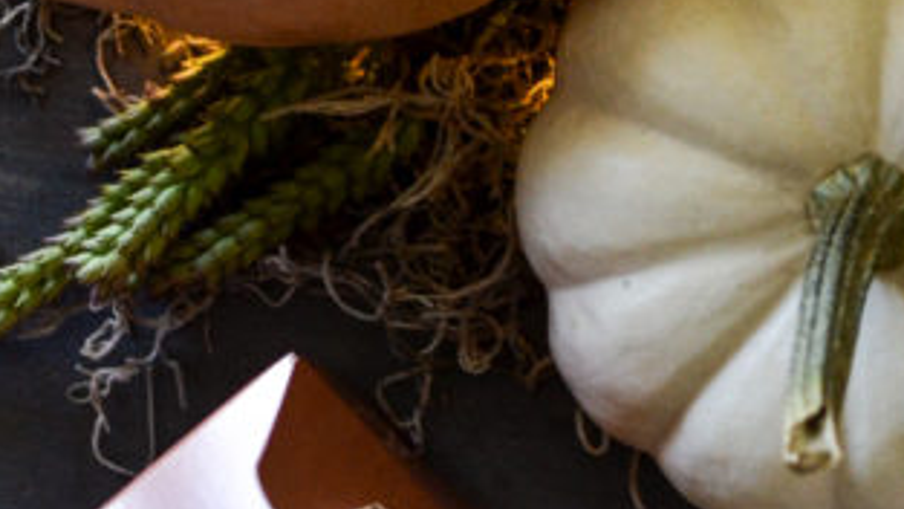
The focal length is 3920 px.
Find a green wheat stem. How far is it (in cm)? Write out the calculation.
Pixel: (296, 203)
Opposite edges: (166, 279), (423, 128)
Size in pixels = √((423 − 166)² + (279 − 128)²) = 298 px
True size ≈ 5.1 cm
Depth = focal length × true size / size in pixels = 3920 × 5.1 / 298 = 67.1 cm
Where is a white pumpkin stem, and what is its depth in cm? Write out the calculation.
Pixel: (839, 287)
Opposite edges: (795, 472), (882, 154)
Size in pixels = √((882 − 795)² + (472 − 154)²) = 330 px
True size ≈ 5.1 cm
Depth = focal length × true size / size in pixels = 3920 × 5.1 / 330 = 60.6 cm
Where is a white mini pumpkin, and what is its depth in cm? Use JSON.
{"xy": [862, 200], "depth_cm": 61.4}
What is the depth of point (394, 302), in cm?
68.2
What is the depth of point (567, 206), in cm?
63.3
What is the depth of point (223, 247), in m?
0.663
